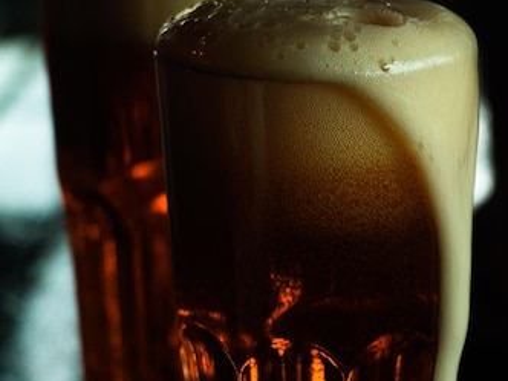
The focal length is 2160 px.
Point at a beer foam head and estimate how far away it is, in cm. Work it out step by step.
Position in the image: (314, 34)
Endpoints: (158, 40), (473, 34)
Size in pixels = sqrt((473 - 158)^2 + (40 - 34)^2) = 315 px
True size ≈ 8.3 cm
Depth = focal length * true size / size in pixels = 2160 * 8.3 / 315 = 56.9 cm
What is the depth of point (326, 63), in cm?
55.9
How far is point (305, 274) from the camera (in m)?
0.578
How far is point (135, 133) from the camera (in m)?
0.683
